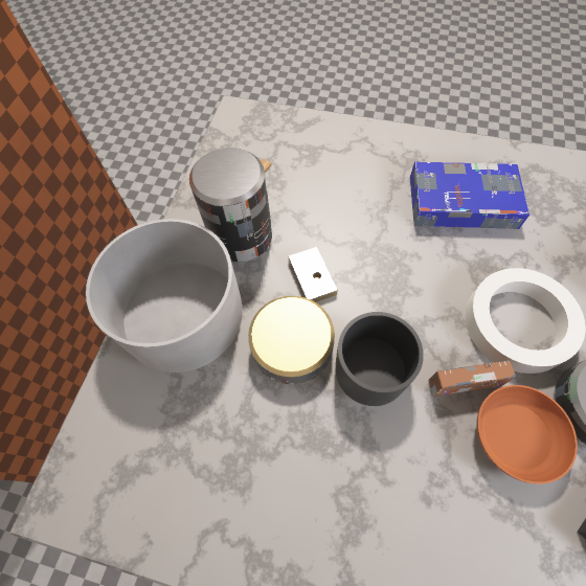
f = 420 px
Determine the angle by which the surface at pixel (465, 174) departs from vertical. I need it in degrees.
About 90°.
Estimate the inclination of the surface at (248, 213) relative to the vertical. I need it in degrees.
About 0°.
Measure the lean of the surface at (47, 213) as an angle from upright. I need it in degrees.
About 0°.
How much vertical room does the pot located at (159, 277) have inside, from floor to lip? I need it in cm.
About 7.8 centimeters.
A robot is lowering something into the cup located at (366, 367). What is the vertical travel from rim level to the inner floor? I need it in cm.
About 5.6 centimeters.
